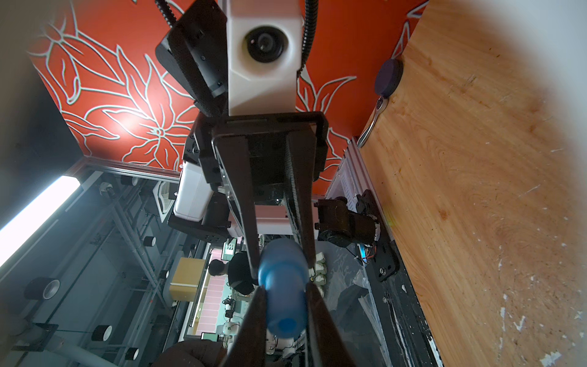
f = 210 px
| the surface at 422,228 distance from the surface at 229,195 | 353 mm |
| distance camera to the surface at 140,158 | 688 mm |
| range to the surface at 415,254 | 359 mm |
